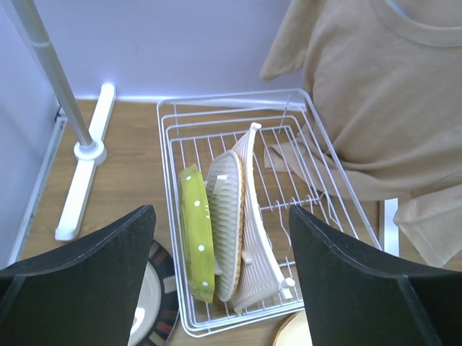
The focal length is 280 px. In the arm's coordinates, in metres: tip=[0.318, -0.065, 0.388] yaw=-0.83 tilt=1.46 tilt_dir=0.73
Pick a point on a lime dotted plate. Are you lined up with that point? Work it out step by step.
Lime dotted plate: pixel (195, 214)
Where the gripper would land if it went straight down: (205, 300)
Offset right in the picture ≈ -0.018 m
Offset up in the picture ≈ 0.077 m
Picture right, in the arm's axes = (cos(yaw), sin(yaw)) = (cos(-0.83), sin(-0.83)) = (0.675, -0.738)
Picture up, in the arm's axes = (-sin(yaw), cos(yaw)) = (0.738, 0.675)
Move = offset right × picture right + offset up × picture up = -0.018 × (0.675, -0.738) + 0.077 × (0.738, 0.675) = (0.045, 0.065) m
Target = tip + move = (0.318, -0.065) + (0.045, 0.065) = (0.363, 0.000) m
Distance to move = √(0.045² + 0.065²) = 0.079 m
Lined up (within 0.02 m)? 0.079 ≥ 0.02, so no
